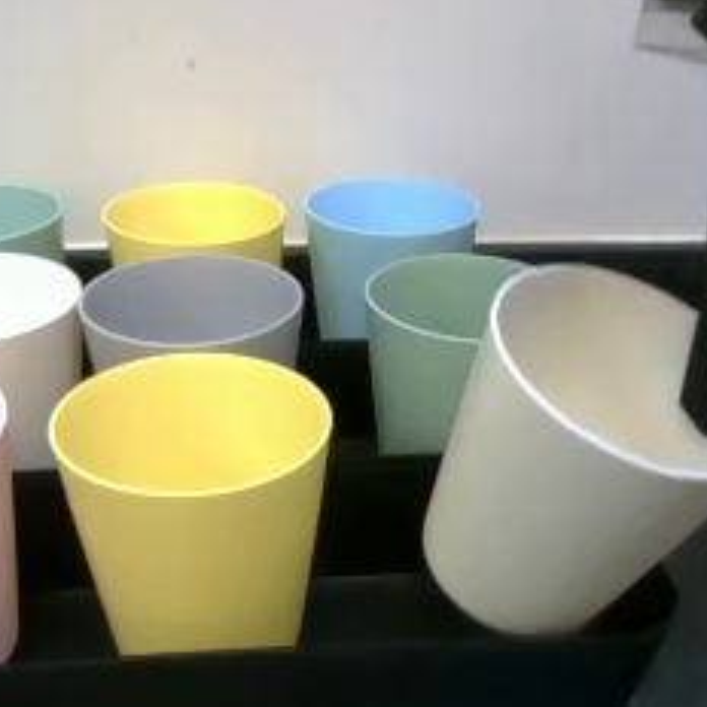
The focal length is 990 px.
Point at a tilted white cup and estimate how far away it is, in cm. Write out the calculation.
Position in the image: (571, 486)
Opposite edges: (479, 350), (664, 557)
Apparent span = sqrt((664 - 479)^2 + (557 - 350)^2) = 278 px
True span ≈ 6.9 cm
Distance = focal length * true span / apparent span = 990 * 6.9 / 278 = 24.6 cm
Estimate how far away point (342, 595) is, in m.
0.336
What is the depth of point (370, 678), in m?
0.270
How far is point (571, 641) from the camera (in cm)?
26.9
